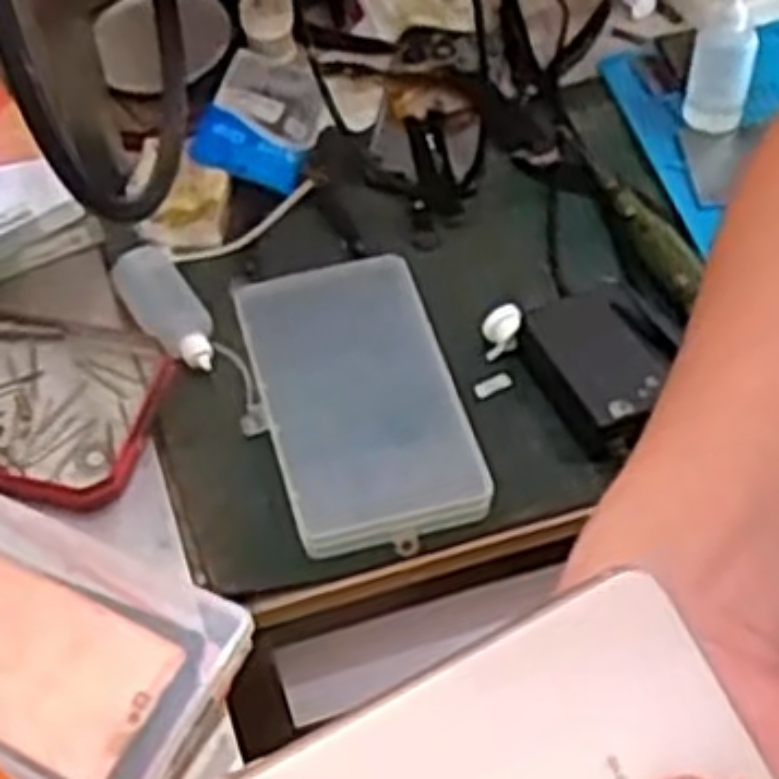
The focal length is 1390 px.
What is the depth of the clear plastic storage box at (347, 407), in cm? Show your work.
Opposite edges: (320, 269), (408, 547)
Physical span ≈ 15.4 cm
Span in the image = √((408 − 320)² + (547 − 269)²) = 292 px
Distance = focal length × physical span / span in the image = 1390 × 15.4 / 292 = 73.3 cm
